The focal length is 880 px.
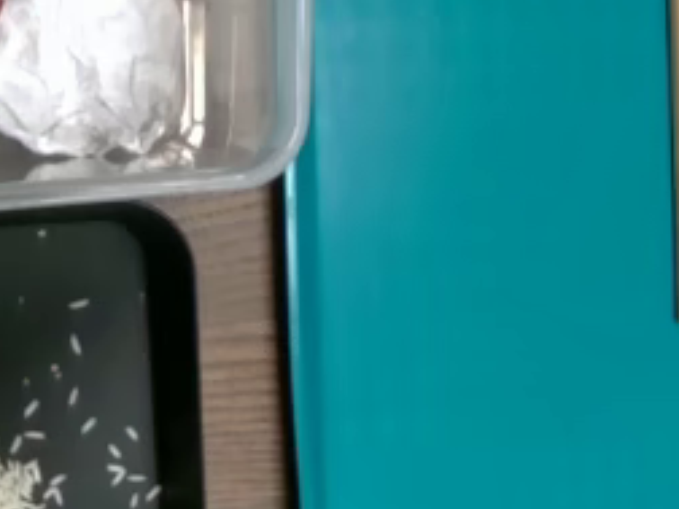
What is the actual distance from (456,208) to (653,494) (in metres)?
0.173

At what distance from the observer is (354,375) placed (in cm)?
35.5

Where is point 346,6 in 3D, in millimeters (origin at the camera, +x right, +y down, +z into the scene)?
(2, -95, 337)

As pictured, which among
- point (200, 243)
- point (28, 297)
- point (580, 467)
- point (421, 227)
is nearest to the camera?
point (28, 297)

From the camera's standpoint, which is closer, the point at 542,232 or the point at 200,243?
the point at 200,243

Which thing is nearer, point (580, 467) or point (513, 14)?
point (513, 14)

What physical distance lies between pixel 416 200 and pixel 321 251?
4.5 cm

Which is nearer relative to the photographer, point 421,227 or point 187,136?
point 187,136

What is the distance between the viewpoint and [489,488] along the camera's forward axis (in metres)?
0.384

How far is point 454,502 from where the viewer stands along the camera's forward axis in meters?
0.379

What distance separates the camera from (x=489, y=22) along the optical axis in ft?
1.179

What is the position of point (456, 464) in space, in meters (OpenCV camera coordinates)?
(0.050, 0.090, 0.377)

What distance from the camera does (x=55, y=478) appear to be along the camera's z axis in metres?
0.316

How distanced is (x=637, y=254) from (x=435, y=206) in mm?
104

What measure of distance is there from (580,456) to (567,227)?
104 millimetres

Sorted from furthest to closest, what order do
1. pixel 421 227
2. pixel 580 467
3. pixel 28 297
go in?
1. pixel 580 467
2. pixel 421 227
3. pixel 28 297

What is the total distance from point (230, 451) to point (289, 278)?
0.073m

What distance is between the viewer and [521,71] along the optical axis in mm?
367

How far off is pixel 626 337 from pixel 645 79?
0.115 meters

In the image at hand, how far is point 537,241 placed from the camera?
0.379m

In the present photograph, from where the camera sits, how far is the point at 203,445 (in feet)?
1.106

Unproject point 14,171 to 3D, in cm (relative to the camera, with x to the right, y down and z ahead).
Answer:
(-10.9, -2.8, 28.8)

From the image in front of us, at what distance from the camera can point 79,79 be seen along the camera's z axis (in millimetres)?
291
